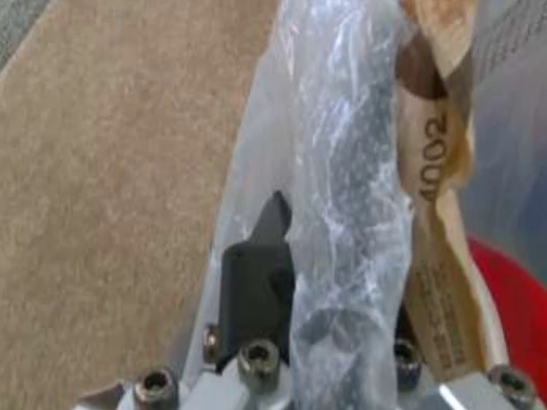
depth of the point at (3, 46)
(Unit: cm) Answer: 51.4 cm
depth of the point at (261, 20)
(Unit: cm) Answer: 59.2 cm
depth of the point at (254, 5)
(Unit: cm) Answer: 60.3 cm
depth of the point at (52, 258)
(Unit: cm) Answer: 41.9 cm
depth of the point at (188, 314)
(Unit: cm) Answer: 41.8 cm
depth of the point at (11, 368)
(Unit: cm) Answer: 37.5 cm
